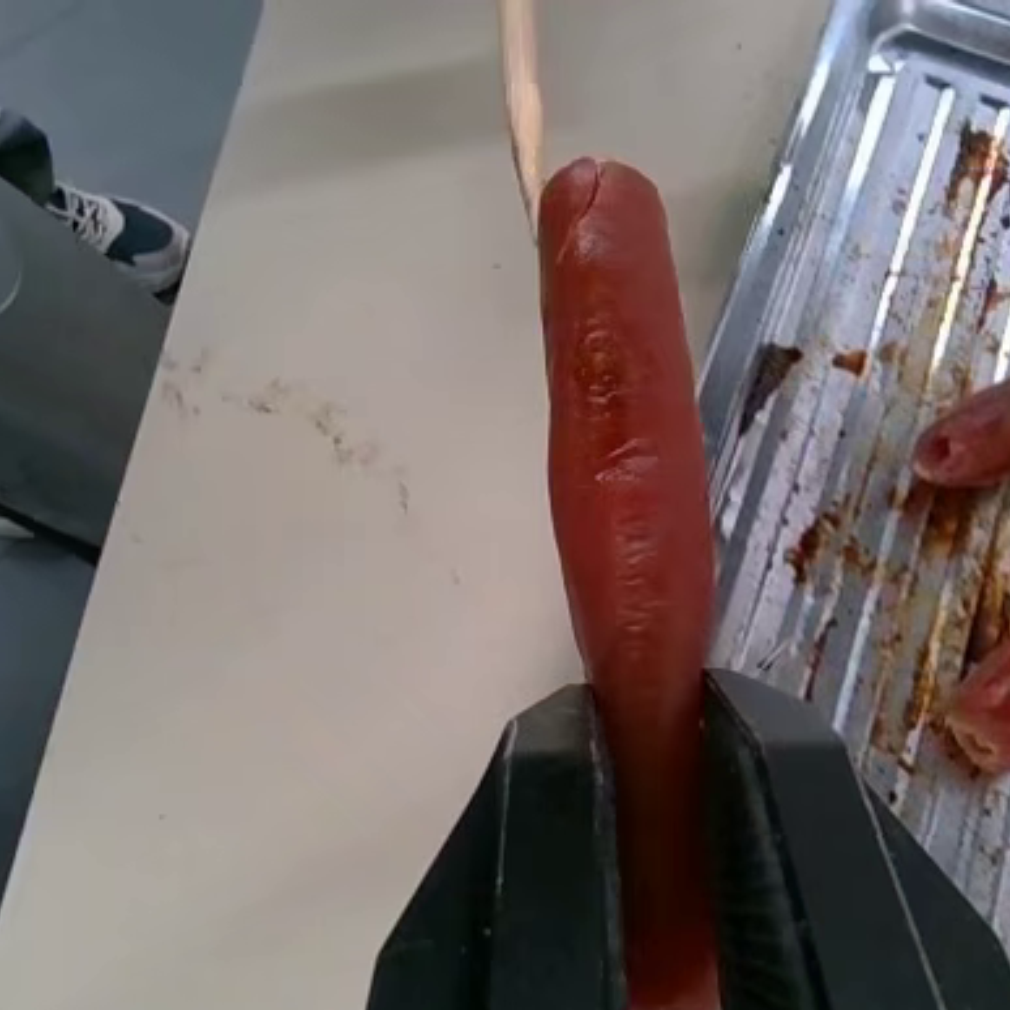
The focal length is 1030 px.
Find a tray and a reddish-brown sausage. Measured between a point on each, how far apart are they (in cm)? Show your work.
Tray: pixel (1008, 170), depth ≈ 21.4 cm
Reddish-brown sausage: pixel (625, 458), depth ≈ 9.4 cm
Offset in the image plane ≈ 11.6 cm
Depth offset = 21.4 − 9.4 = 12.0 cm
Straight-line distance = √(offset in the image plane² + depth offset²) = √(11.6² + 12.0²) = 16.7 cm
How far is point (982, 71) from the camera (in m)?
0.220
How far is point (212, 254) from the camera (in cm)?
19.9
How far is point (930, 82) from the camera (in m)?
0.219
